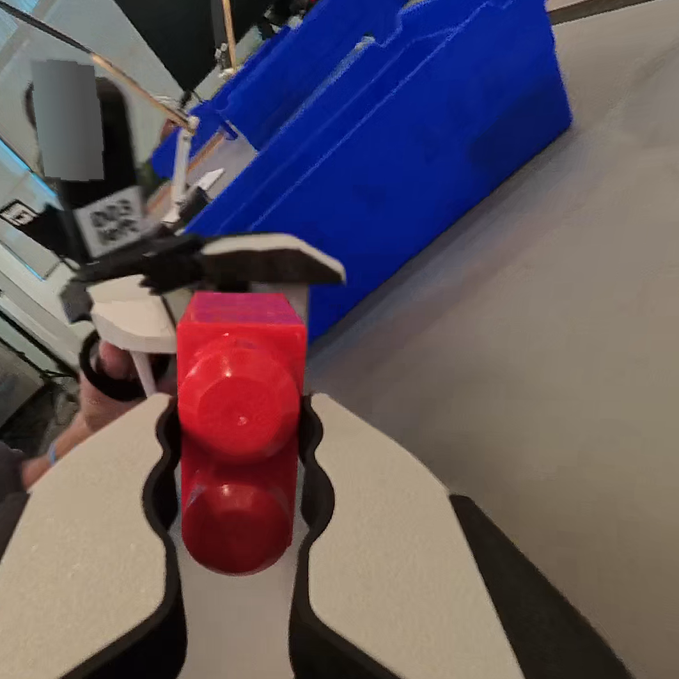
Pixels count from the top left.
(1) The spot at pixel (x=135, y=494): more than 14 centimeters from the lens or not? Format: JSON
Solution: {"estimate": false}
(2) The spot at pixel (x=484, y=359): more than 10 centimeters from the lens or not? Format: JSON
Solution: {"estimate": true}
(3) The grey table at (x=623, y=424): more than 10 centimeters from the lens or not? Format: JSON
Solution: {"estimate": true}
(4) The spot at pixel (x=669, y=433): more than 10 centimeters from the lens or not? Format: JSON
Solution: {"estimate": true}
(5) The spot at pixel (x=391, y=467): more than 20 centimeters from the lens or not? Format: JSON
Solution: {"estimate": false}
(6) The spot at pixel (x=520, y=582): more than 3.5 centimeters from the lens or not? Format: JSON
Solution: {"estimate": true}
